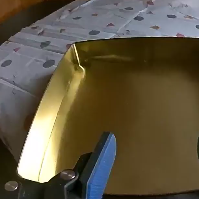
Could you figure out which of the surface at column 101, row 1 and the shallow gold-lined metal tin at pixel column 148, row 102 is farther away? The surface at column 101, row 1.
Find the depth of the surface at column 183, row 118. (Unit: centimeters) About 27.4 cm.
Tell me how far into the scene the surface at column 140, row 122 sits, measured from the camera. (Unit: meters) About 0.286 m.
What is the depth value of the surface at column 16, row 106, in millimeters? About 354 mm.
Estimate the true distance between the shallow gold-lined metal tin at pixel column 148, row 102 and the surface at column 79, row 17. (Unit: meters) About 0.426 m.
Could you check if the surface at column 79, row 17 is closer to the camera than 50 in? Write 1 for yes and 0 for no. 1
